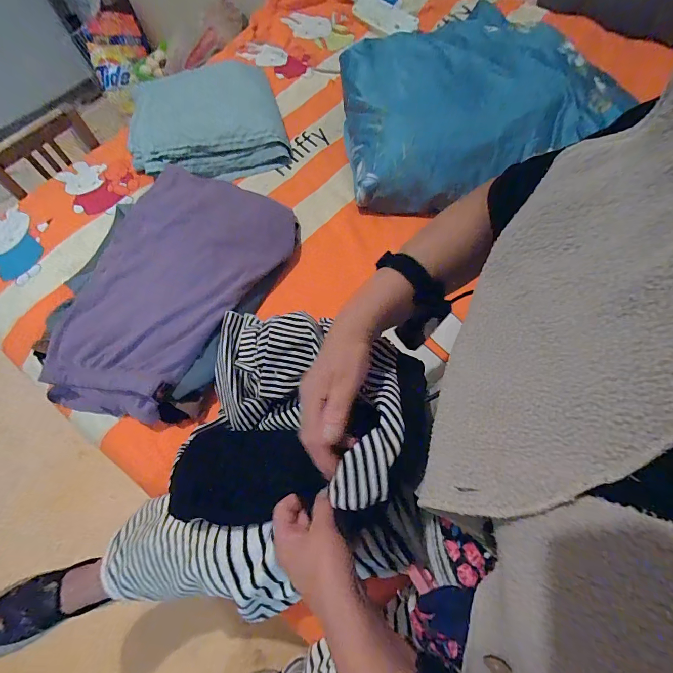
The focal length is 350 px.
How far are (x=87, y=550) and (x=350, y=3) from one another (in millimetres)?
1595

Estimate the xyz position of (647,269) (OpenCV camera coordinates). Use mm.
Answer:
(154, -33, 173)

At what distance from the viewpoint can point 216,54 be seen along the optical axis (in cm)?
99.8

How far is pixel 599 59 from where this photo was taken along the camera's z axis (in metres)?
0.88

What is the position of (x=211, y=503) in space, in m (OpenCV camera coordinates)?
(-0.149, 0.199, 0.417)

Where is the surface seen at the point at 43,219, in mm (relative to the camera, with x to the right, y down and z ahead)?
(-600, -239, 715)

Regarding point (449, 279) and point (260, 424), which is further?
point (260, 424)

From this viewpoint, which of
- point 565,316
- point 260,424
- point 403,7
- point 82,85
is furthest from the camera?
point 82,85

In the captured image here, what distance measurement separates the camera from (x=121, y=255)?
615 millimetres

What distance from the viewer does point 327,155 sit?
2.462 feet

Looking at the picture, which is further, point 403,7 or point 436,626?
point 403,7

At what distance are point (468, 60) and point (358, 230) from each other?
1.240 ft

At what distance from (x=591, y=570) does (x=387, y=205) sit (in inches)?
24.91

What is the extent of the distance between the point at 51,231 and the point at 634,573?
3.099 feet

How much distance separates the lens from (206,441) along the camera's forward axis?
1.678 ft

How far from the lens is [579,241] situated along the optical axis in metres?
0.21

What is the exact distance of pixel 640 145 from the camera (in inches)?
7.82

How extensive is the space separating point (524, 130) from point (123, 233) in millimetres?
736

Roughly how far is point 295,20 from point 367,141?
65.5 cm

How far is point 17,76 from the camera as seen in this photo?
1619mm

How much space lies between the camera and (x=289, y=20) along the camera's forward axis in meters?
1.01

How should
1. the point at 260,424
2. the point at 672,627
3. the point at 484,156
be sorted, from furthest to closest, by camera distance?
the point at 484,156
the point at 260,424
the point at 672,627

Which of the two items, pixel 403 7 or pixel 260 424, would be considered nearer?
pixel 260 424
